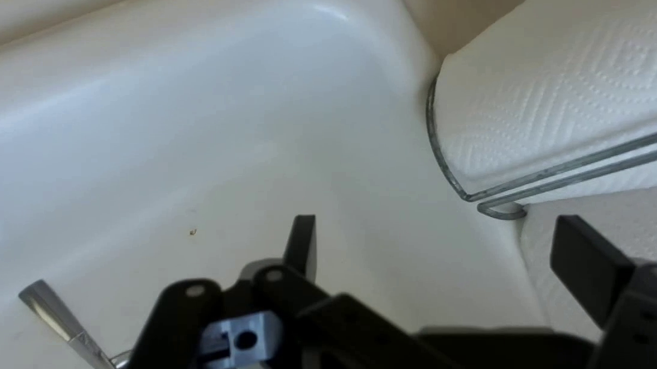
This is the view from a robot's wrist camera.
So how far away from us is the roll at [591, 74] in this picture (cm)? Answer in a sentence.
I'd say 20.5 centimeters.
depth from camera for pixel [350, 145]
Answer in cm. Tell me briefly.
Estimated at 39.2 centimeters.
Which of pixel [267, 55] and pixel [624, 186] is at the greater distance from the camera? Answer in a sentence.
The farther one is pixel [267, 55].
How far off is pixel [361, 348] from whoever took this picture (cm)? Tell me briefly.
Approximately 8.3 centimeters.
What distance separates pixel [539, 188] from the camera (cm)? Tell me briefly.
25.7 centimeters from the camera.
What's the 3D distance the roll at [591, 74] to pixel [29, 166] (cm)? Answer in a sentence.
I'd say 31.0 centimeters.
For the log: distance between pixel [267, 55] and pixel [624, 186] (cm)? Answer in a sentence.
I'd say 24.0 centimeters.
